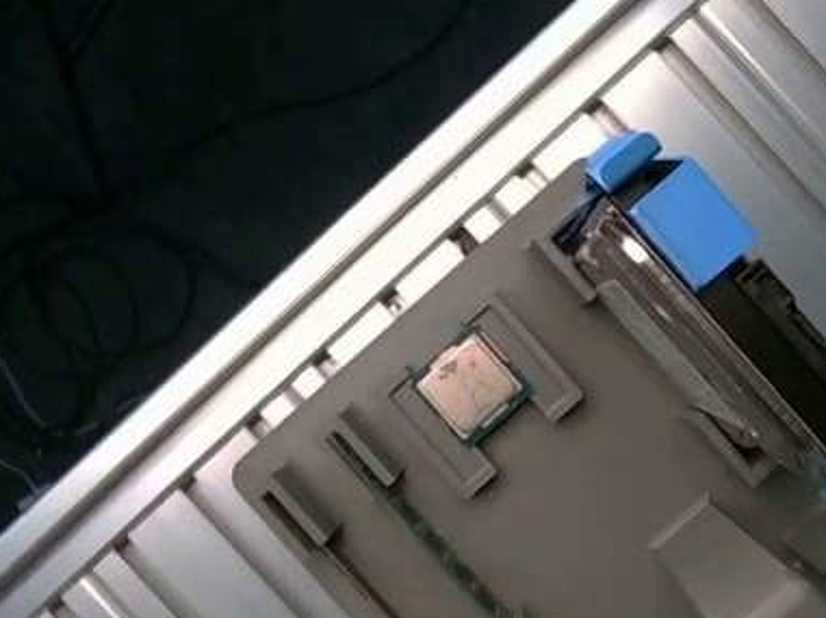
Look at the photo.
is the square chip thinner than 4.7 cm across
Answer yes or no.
Yes.
